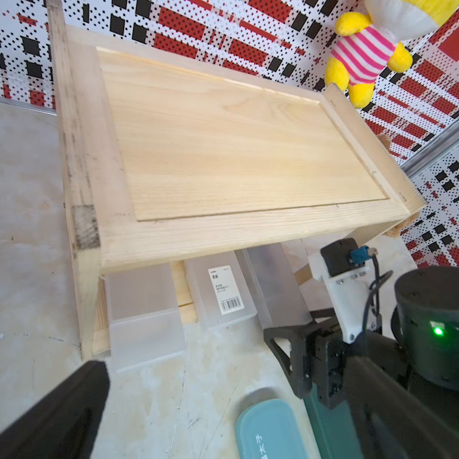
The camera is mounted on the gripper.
[request] tcp to the white barcode label at (222,278) along the approach axis, how far
A) 52 mm
B) 406 mm
C) 205 mm
D) 104 mm
[reply] C)
[request] What left-right shift would put the TCP in line with the white barcode label at (222,278), in mm?
[reply] Left by 3 mm.
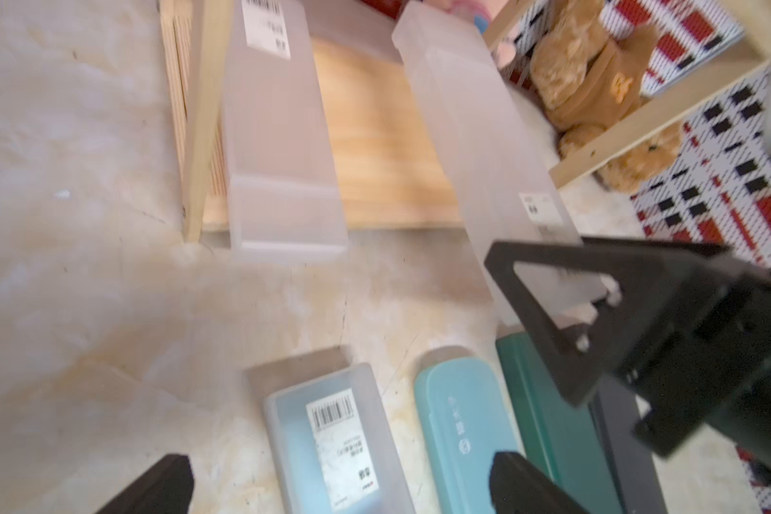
[request] tcp to the white barcode label at (345,461) along the approach axis, how far
A) 43 mm
B) 63 mm
C) 91 mm
D) 30 mm
[reply] B)
[request] What left-right shift would put the TCP in line with the white barcode label at (345,461), in mm?
[reply] Right by 4 mm.
